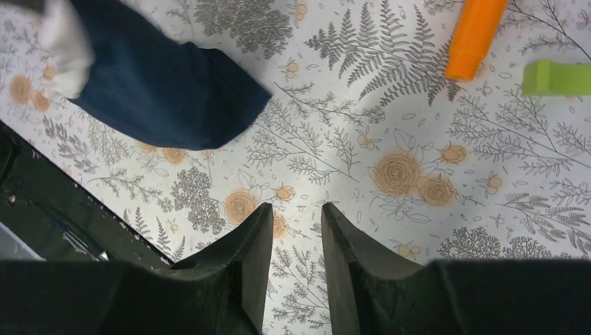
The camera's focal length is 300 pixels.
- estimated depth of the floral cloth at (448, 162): 11.3 inches
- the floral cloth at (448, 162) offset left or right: 5.7 inches to the right
